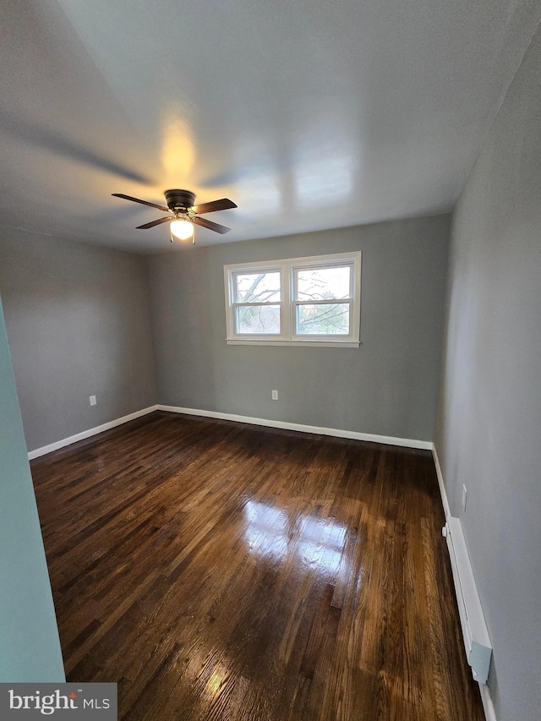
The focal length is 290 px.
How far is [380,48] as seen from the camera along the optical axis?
1006 millimetres

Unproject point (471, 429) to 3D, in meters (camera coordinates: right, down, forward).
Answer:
(1.10, 0.38, 1.57)

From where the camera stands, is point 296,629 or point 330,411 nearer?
point 296,629

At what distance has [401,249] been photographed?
292 centimetres

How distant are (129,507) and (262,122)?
8.90 feet

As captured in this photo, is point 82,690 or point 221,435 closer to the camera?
point 82,690

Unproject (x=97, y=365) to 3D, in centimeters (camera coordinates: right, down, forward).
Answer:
(-227, 7, 376)

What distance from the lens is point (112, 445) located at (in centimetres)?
340

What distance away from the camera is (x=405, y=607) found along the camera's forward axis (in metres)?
1.45

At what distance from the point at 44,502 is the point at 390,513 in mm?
2771

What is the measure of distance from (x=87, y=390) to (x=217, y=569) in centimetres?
293

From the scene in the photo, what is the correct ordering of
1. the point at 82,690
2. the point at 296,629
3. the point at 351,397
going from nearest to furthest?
the point at 82,690, the point at 296,629, the point at 351,397

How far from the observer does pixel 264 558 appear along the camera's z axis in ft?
5.81

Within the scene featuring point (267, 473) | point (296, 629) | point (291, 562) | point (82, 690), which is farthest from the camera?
point (267, 473)

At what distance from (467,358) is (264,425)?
2.66 metres

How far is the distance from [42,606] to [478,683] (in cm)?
162

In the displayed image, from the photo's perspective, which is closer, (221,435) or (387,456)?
(387,456)

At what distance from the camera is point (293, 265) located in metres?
3.42

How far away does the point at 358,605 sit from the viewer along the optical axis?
1.47m

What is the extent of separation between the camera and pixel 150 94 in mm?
1195

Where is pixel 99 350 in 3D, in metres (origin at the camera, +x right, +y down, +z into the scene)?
(-2.26, -0.13, 3.78)

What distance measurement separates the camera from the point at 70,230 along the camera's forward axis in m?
3.04

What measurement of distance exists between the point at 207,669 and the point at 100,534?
4.00 ft
